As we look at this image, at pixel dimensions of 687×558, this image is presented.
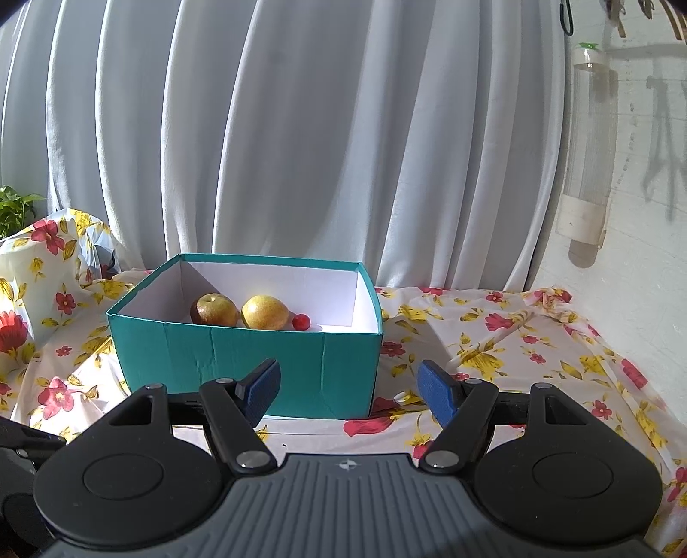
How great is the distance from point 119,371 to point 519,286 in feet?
2.74

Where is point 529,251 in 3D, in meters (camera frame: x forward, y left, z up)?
(0.675, -0.432, 0.090)

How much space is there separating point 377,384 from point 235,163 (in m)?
0.44

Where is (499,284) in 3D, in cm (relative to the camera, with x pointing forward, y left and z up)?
(72.7, -37.3, 1.1)

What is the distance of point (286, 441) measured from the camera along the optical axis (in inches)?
11.45

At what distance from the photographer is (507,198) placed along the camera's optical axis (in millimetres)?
634

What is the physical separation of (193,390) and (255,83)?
1.629ft

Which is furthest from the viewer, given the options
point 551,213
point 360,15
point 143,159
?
point 551,213

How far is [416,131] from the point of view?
1.809ft

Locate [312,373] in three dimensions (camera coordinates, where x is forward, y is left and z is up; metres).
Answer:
(0.298, 0.033, -0.081)

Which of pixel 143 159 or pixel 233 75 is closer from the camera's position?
pixel 233 75

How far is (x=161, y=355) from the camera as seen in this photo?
0.915ft

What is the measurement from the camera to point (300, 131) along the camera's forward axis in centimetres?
53.8

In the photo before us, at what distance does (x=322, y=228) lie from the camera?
24.84 inches

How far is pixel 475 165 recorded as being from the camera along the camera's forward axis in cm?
58.4

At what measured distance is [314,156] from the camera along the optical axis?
1.856ft

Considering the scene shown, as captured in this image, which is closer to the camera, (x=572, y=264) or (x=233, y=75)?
(x=233, y=75)

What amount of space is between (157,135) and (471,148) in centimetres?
63.7

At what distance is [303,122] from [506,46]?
0.46m

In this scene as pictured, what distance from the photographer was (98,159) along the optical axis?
45.9 centimetres

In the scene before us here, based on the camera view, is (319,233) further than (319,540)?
Yes

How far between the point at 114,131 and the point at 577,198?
2.962ft

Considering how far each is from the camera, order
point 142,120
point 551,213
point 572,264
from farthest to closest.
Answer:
point 551,213, point 572,264, point 142,120
